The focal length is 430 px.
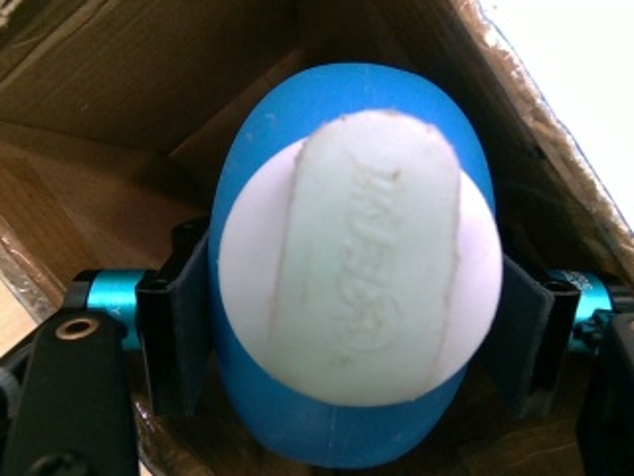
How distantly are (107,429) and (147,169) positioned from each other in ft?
0.494

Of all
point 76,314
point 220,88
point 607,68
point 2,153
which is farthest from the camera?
point 607,68

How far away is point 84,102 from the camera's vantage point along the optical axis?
12.0 cm

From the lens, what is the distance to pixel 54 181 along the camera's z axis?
0.105m

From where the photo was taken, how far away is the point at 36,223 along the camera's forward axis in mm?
88

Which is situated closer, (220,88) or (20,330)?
(220,88)

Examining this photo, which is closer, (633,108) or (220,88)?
(220,88)

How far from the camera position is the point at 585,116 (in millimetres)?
236

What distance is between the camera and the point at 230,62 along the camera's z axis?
7.05 inches

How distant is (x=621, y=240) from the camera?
0.257 feet

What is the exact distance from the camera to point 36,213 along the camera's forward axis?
0.294 feet

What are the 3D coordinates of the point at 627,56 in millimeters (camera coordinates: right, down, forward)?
(165, -97, 234)

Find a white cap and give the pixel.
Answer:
(355, 268)

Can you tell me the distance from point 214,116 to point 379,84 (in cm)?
16.6

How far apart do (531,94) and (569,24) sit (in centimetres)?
20.4

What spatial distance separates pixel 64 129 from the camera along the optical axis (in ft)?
0.409

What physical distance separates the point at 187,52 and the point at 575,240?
127mm

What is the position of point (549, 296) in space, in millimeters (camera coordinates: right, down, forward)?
(40, 10, 75)
